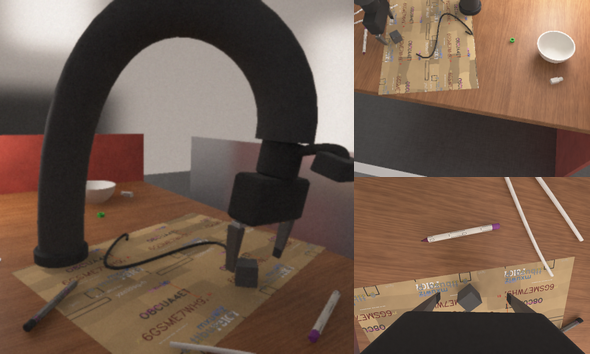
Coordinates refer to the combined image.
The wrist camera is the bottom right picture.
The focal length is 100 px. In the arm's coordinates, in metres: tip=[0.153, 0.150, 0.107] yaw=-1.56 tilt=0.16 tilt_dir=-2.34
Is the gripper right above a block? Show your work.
Block: at (469, 298)
Where the gripper would land: (472, 293)
Gap right in the image ≈ -0.006 m
Gap up in the image ≈ -0.008 m
Image right, in the arm's axes = (cos(yaw), sin(yaw)) = (cos(-1.56), sin(-1.56)) = (0.011, -1.000)
Image up, in the arm's axes = (-sin(yaw), cos(yaw)) = (1.000, 0.011)
Move = gap right · image right + gap up · image up = -0.006 · (0.011, -1.000) + (-0.008) · (1.000, 0.011) = (-0.008, 0.006) m
Target = tip + move = (0.153, 0.150) + (-0.008, 0.006) = (0.145, 0.156) m
Length of the move = √((-0.008)² + 0.006²) = 0.010 m
Lined up (within 0.02 m)? 0.010 < 0.02, so yes
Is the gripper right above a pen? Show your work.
Pen: at (461, 233)
Where the gripper would land: (472, 293)
Gap right in the image ≈ -0.016 m
Gap up in the image ≈ 0.099 m
Image right, in the arm's axes = (cos(yaw), sin(yaw)) = (cos(-1.56), sin(-1.56)) = (0.011, -1.000)
Image up, in the arm's axes = (-sin(yaw), cos(yaw)) = (1.000, 0.011)
Move = gap right · image right + gap up · image up = -0.016 · (0.011, -1.000) + 0.099 · (1.000, 0.011) = (0.099, 0.017) m
Target = tip + move = (0.153, 0.150) + (0.099, 0.017) = (0.252, 0.167) m
Length of the move = √(0.099² + 0.017²) = 0.100 m
Lined up (within 0.02 m)? 0.100 ≥ 0.02, so no
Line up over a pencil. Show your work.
Pencil: at (571, 325)
Where the gripper would land: (472, 293)
Gap right in the image ≈ 0.256 m
Gap up in the image ≈ -0.121 m
Image right, in the arm's axes = (cos(yaw), sin(yaw)) = (cos(-1.56), sin(-1.56)) = (0.011, -1.000)
Image up, in the arm's axes = (-sin(yaw), cos(yaw)) = (1.000, 0.011)
Move = gap right · image right + gap up · image up = 0.256 · (0.011, -1.000) + (-0.121) · (1.000, 0.011) = (-0.118, -0.257) m
Target = tip + move = (0.153, 0.150) + (-0.118, -0.257) = (0.035, -0.107) m
Length of the move = √((-0.118)² + (-0.257)²) = 0.283 m
Lined up before moving (within 0.02 m)? 0.283 ≥ 0.02, so no
